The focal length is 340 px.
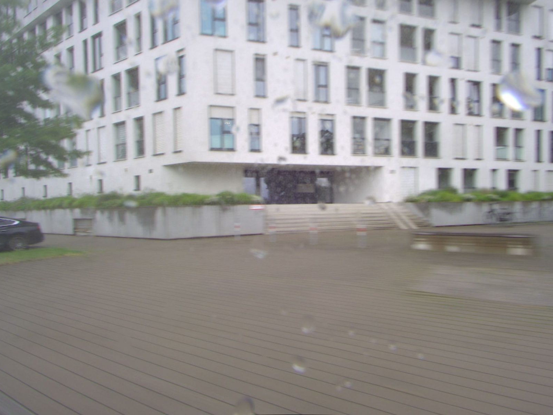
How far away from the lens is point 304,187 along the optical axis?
79.4 ft

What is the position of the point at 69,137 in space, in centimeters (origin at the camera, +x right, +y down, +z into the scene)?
(-614, -198, 1038)

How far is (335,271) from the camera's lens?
7.32 m

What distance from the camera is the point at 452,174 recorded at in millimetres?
22599

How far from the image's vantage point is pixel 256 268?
8.10 m

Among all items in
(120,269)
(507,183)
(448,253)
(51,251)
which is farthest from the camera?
(507,183)

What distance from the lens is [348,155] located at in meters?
20.3

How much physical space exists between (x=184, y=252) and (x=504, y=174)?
76.2 ft

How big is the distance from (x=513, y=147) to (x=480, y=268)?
21410 mm

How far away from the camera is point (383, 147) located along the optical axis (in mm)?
21686

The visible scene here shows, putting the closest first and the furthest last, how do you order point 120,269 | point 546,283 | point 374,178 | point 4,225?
point 546,283 < point 120,269 < point 4,225 < point 374,178

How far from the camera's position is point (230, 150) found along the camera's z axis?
728 inches

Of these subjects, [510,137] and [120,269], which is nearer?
[120,269]

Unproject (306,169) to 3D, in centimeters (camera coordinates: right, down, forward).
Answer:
(204, -248, 2288)

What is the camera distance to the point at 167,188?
19.5 m

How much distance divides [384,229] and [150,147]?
1387 cm

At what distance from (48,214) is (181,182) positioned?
8201 mm

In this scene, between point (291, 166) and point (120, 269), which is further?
point (291, 166)

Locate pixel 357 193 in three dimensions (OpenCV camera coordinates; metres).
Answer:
(5.53, -0.89, 22.89)

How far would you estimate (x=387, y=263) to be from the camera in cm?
807

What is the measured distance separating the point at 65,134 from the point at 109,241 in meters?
6.33

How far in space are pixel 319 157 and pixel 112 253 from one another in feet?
40.4

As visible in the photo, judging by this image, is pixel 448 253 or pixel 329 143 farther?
pixel 329 143
